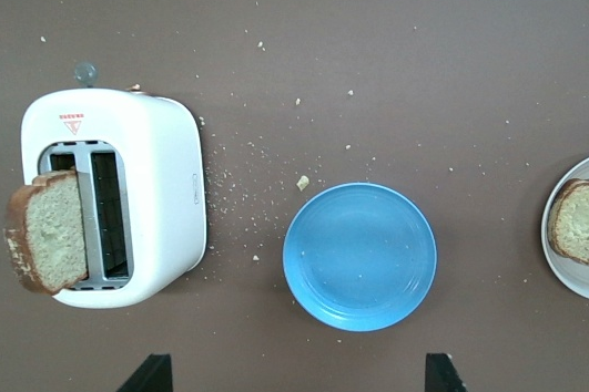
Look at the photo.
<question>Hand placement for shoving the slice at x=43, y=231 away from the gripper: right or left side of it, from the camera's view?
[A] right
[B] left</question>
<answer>[A] right</answer>
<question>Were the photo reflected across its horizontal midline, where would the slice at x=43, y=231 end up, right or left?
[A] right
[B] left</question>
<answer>[B] left</answer>
